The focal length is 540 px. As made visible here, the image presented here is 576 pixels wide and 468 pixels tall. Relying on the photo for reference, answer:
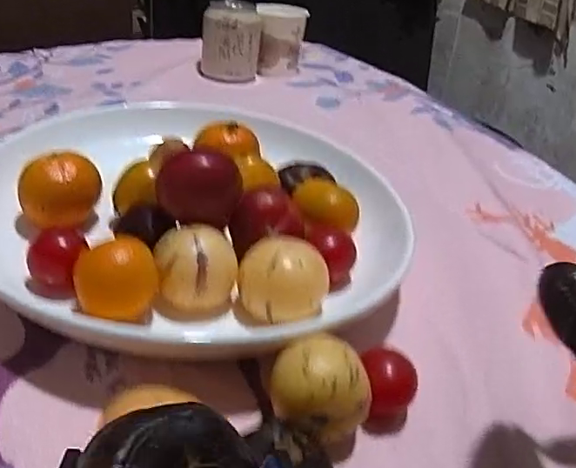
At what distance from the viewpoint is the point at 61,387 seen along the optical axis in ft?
0.65

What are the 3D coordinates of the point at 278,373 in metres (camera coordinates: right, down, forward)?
(-0.003, 0.051, 0.192)

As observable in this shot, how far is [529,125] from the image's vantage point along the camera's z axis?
162.8 cm

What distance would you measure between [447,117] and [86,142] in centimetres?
40.6

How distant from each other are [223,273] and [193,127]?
19.2 centimetres

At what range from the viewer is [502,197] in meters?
0.44

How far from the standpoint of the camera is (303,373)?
18.7 cm

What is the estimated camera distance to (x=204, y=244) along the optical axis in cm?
23.5

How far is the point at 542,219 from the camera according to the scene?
43.7 cm

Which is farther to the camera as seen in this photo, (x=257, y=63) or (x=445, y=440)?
(x=257, y=63)

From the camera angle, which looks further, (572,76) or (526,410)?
(572,76)

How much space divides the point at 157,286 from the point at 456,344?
157 millimetres

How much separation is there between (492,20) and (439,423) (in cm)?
176.7

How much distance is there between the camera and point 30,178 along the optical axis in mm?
262

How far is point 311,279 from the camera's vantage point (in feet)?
0.78

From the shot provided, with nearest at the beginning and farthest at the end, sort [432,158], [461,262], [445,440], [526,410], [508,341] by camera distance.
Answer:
1. [445,440]
2. [526,410]
3. [508,341]
4. [461,262]
5. [432,158]

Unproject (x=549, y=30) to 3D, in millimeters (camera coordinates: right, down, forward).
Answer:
(849, -667, 1476)

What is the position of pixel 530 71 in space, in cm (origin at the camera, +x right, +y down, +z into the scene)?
(80.6, -55.1, 157.8)

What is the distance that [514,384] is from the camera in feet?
0.83

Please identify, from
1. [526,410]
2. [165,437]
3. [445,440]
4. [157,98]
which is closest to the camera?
[165,437]

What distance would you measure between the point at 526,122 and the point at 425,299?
1577 millimetres

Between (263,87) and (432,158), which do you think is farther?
(263,87)

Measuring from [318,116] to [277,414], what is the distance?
39.9cm
